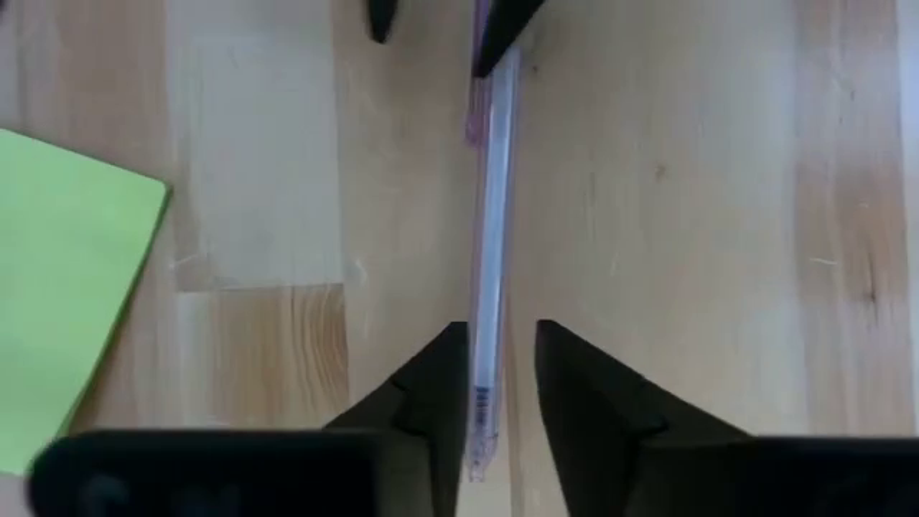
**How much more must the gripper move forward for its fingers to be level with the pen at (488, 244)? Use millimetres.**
15 mm along the approach axis.

